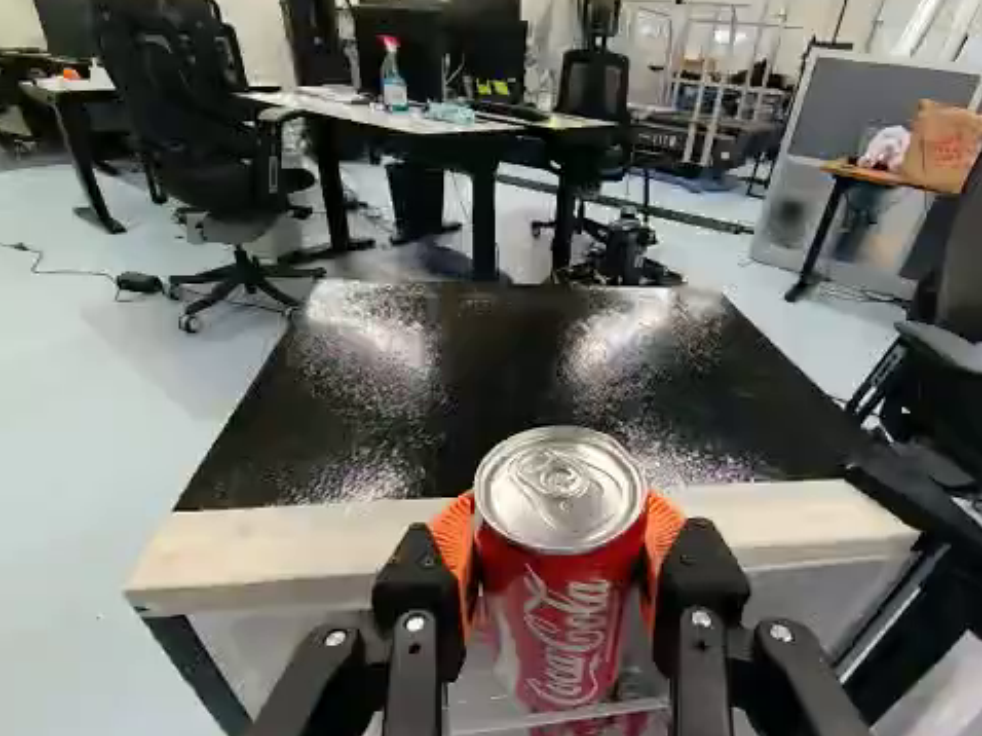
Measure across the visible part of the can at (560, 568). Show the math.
Actual size ≈ 11.2 cm
Edges: (560, 426), (560, 710)
Size in the image = 710 - 426 = 284 px
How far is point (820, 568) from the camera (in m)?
0.296
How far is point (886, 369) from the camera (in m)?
1.162
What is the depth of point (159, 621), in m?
0.236
